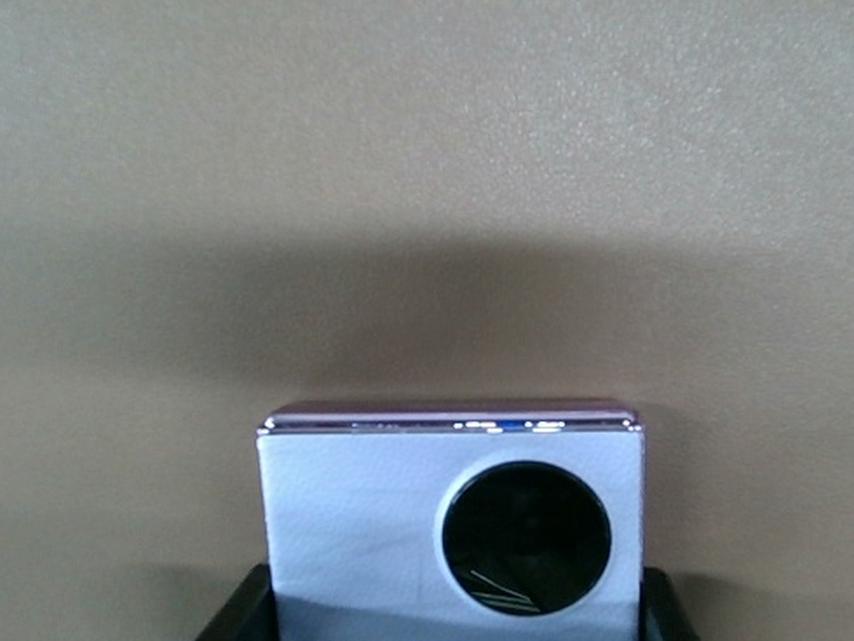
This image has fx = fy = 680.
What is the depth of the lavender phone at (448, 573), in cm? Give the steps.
Physical span: about 7.1 cm
Endpoints: (272, 573), (640, 573)
Span in the image = 640 - 272 = 368 px
Distance from the camera = focal length * physical span / span in the image = 680 * 7.1 / 368 = 13.1 cm
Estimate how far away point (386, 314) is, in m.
0.135
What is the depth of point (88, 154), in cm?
13.2
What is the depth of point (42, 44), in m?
0.128
